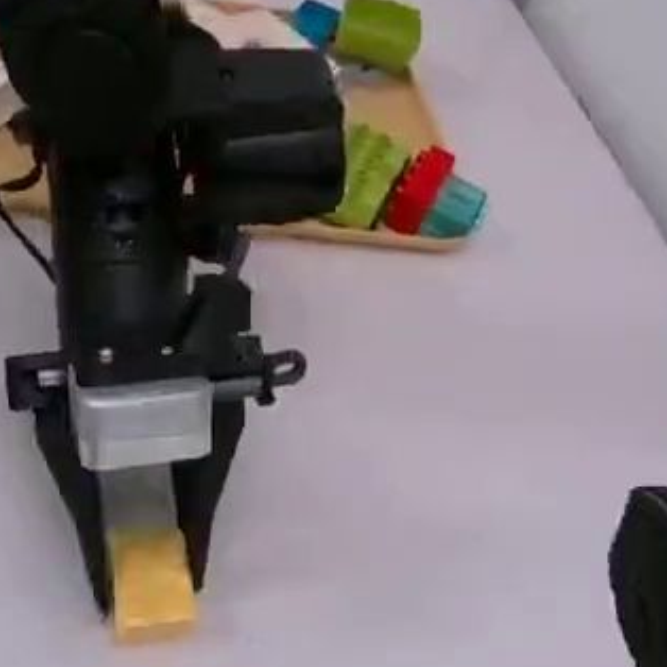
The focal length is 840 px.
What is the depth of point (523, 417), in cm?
45.8
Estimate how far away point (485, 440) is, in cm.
44.1
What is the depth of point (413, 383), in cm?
45.8
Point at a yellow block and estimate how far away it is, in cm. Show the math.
Location: (154, 583)
Edges: (150, 529), (156, 637)
Size in pixels = √((156 − 150)² + (637 − 529)²) = 108 px
Real size ≈ 4.1 cm
Depth = focal length × real size / size in pixels = 840 × 4.1 / 108 = 31.9 cm
